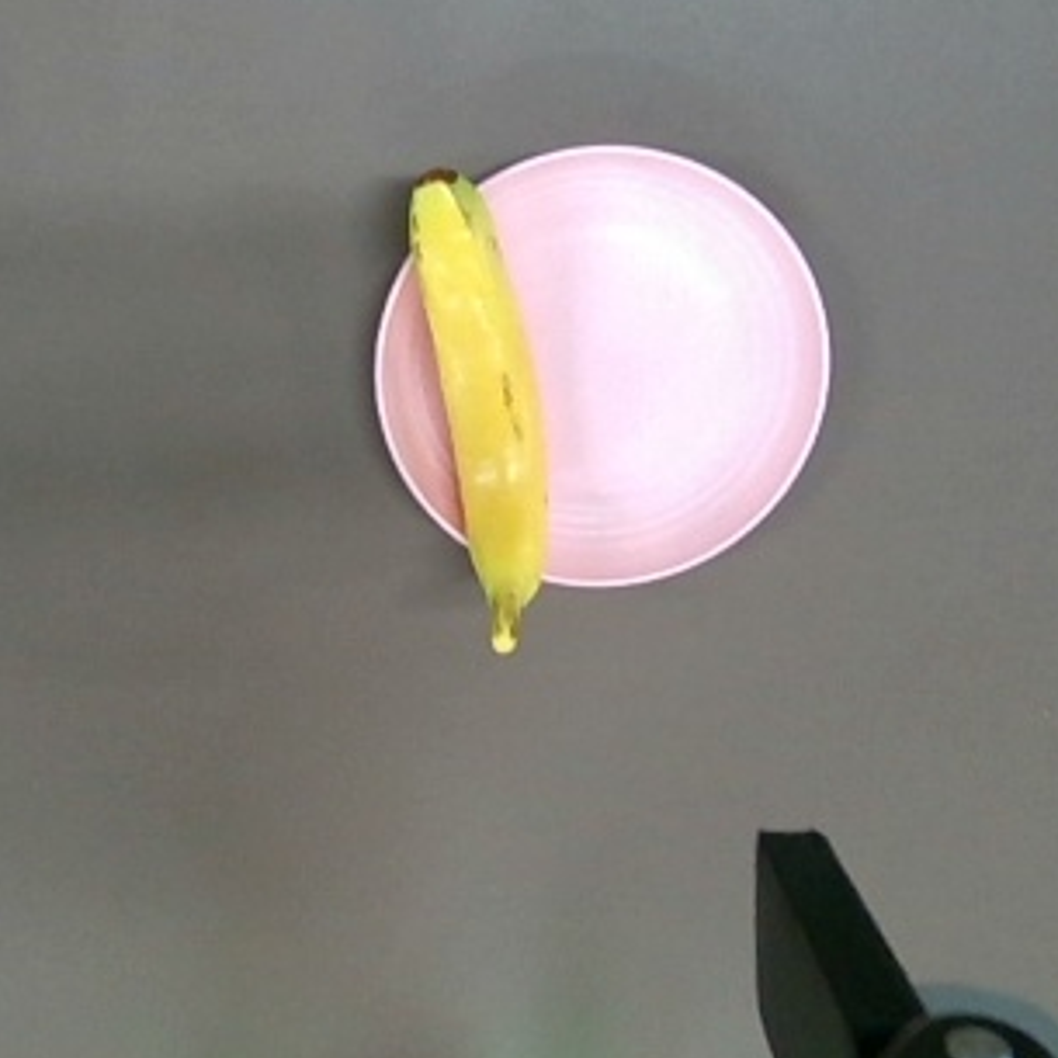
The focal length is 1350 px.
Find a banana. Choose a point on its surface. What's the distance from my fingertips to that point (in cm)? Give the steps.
Where the fingertips would meet: at (360, 858), depth ≈ 16.4 cm
Banana: at (483, 404), depth ≈ 54.9 cm
Ahead = object depth - fingertip depth = 54.9 - 16.4 = 38.5 cm
Right of the fingertips ≈ 2.5 cm
Down from the fingertips ≈ -4.6 cm
Total distance = √(ahead² + right² + down²) = √(38.5² + 2.5² + (-4.6)²) = 38.9 cm
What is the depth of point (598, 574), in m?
0.608
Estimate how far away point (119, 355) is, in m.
0.603
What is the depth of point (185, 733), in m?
0.647
